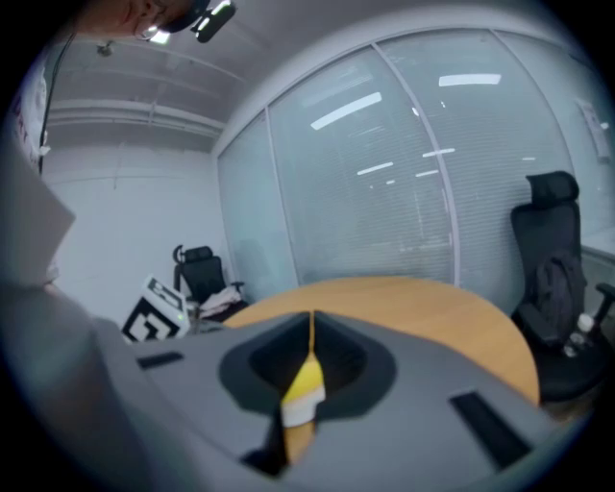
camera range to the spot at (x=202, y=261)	149 centimetres
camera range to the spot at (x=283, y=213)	113 centimetres
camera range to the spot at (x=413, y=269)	70 centimetres
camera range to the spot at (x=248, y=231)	145 centimetres
